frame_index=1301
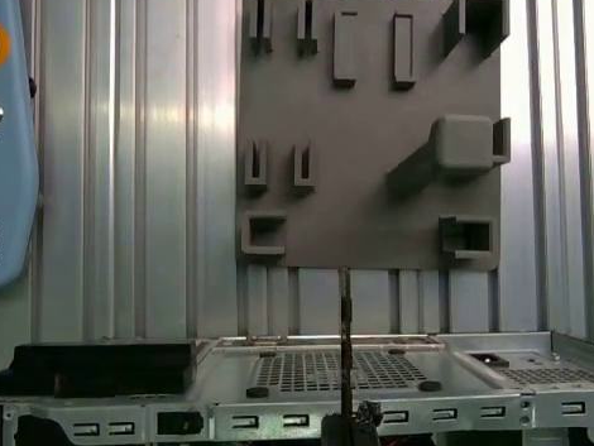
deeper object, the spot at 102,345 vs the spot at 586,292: spot at 586,292
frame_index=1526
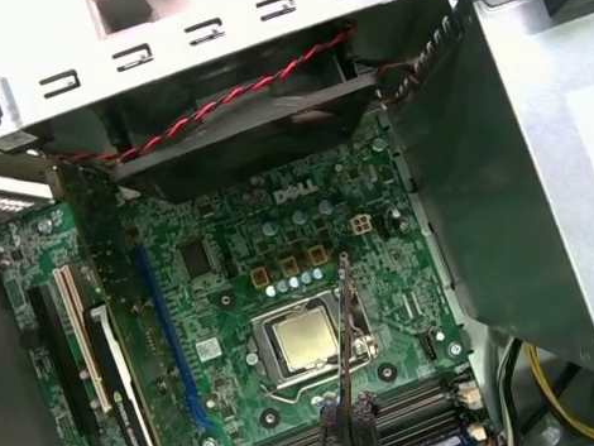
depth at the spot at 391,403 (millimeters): 294
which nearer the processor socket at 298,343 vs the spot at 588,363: spot at 588,363
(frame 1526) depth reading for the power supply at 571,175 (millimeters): 160
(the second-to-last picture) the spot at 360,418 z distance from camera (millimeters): 152
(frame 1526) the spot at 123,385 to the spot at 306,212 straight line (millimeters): 136
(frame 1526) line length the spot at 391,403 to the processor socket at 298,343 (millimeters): 67
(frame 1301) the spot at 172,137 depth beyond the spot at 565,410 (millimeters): 176
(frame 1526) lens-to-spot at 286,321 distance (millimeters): 292
